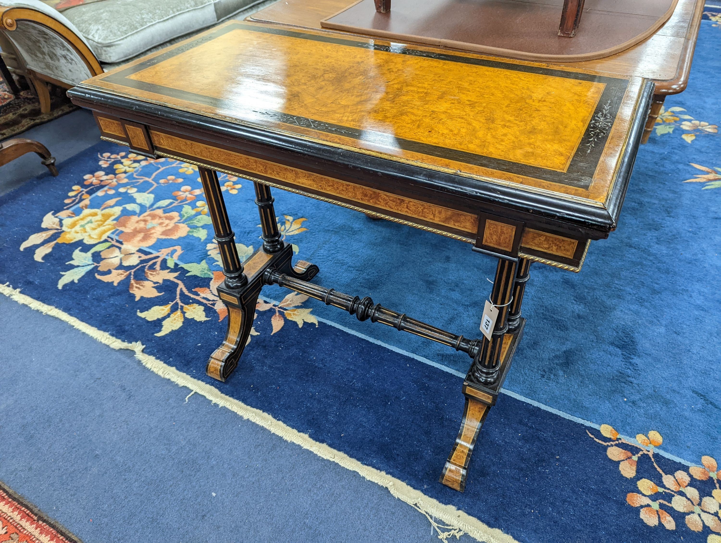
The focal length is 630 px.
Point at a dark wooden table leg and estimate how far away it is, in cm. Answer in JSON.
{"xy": [489, 366], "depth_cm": 117.4}
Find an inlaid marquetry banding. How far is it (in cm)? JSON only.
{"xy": [320, 184], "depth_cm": 100.4}
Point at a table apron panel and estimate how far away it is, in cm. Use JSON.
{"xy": [362, 195], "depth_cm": 97.3}
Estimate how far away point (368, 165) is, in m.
0.913
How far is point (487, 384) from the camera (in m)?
1.189
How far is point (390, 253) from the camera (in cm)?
174.4
